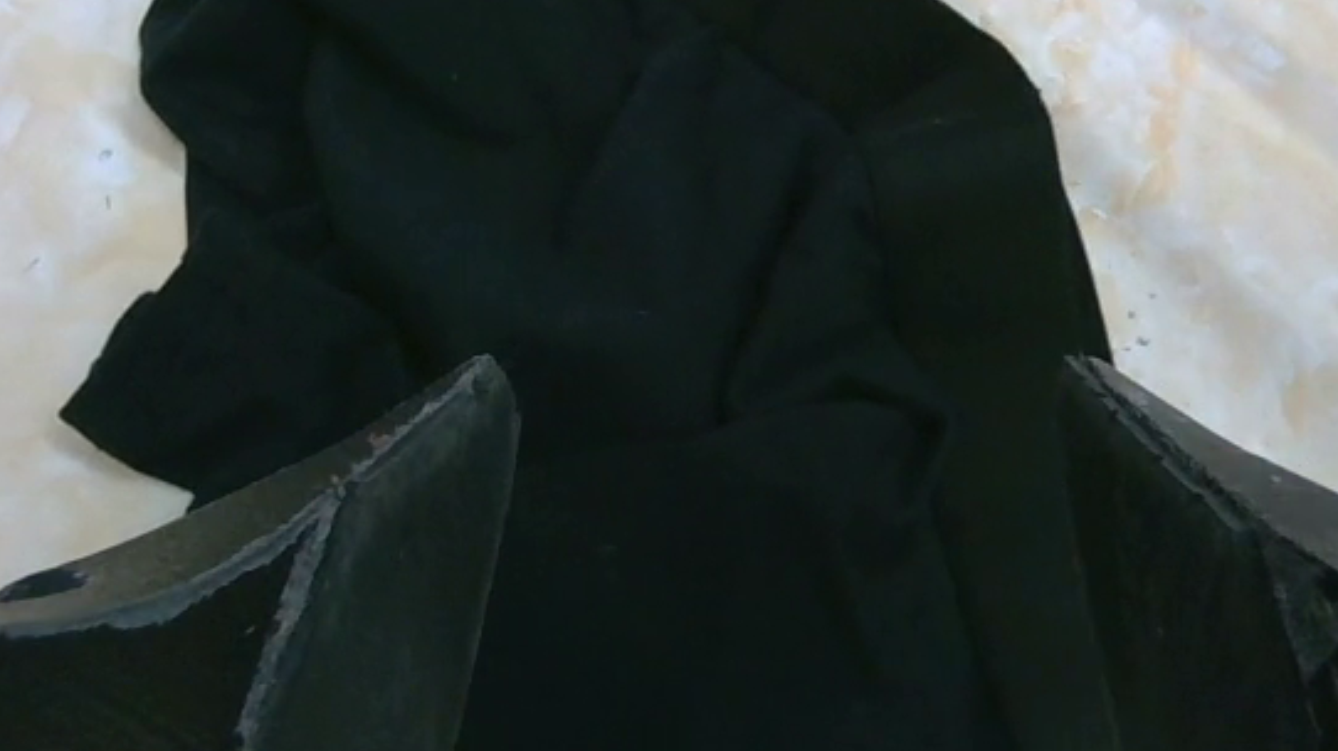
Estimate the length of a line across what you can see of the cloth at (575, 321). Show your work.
Actual size ~ 18.7 cm
Endpoints: (122, 321), (1097, 321)
Size in pixels = 1097 - 122 = 975 px
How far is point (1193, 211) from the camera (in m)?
0.303
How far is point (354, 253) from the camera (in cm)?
20.1
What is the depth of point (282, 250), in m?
0.204
